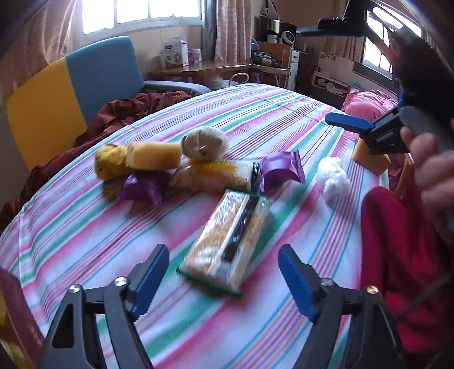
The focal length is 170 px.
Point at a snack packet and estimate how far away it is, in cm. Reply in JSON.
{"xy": [218, 259], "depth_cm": 13.3}
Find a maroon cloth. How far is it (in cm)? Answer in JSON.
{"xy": [117, 114], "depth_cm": 43.4}
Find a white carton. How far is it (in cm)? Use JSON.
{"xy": [177, 58], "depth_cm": 85.3}
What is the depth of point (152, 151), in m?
0.18
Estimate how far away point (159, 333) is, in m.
0.10
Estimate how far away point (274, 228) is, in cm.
17.3
